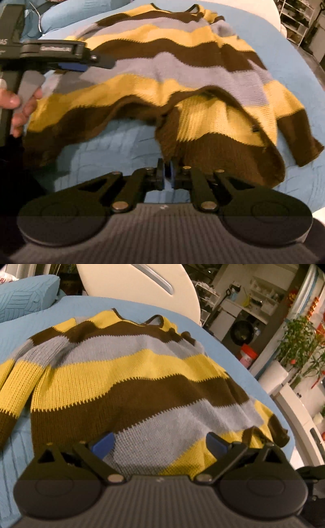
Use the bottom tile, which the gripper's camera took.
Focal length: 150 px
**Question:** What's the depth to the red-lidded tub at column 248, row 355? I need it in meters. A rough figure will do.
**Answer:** Around 1.93m

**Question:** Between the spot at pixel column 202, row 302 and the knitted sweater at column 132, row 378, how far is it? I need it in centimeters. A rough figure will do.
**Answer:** Around 300cm

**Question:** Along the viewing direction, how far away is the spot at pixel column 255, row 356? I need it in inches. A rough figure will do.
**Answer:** Around 74in

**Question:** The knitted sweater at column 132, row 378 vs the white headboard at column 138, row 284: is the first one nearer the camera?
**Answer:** Yes

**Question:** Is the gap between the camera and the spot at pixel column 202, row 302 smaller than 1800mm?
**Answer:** No

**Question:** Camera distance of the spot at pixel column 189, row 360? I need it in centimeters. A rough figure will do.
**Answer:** Around 31cm

